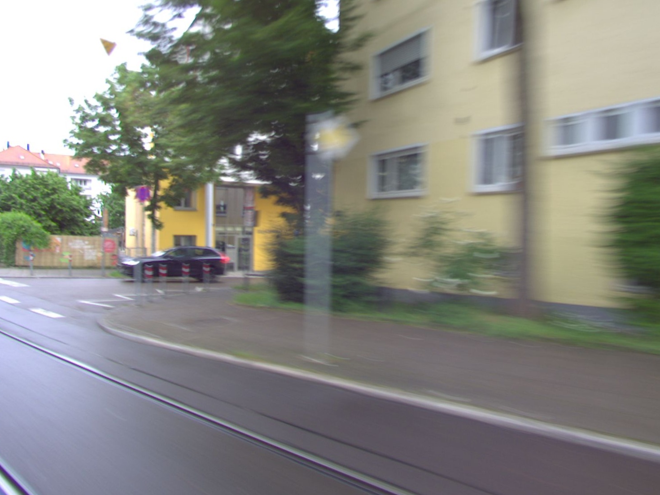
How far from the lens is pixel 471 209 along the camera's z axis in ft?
33.6

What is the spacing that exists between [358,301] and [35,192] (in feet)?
90.6

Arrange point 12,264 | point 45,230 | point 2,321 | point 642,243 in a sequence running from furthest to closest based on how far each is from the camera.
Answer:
point 45,230
point 12,264
point 2,321
point 642,243

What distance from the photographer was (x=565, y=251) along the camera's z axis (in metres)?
8.41

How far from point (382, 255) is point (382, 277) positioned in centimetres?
66

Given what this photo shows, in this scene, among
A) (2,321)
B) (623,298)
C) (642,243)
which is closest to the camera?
(642,243)

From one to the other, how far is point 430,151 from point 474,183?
1.68 meters

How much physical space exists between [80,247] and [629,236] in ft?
82.0

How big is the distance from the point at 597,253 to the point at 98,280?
65.2 feet

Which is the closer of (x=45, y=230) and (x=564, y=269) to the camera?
(x=564, y=269)

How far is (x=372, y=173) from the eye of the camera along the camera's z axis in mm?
13419

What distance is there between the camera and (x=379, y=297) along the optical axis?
883 centimetres

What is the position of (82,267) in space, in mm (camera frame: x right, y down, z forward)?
(-13455, 1056, 24039)

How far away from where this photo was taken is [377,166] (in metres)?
13.4

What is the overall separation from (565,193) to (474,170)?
2.21 m

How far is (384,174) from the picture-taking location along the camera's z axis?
13513 mm

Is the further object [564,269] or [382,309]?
[382,309]

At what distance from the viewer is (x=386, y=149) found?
12.8 m

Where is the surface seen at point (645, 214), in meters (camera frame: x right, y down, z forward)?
(4.05, -0.41, 5.85)

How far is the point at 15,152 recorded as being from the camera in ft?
241

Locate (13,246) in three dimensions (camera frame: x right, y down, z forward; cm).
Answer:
(-1614, -7, 2238)

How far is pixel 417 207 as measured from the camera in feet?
38.5
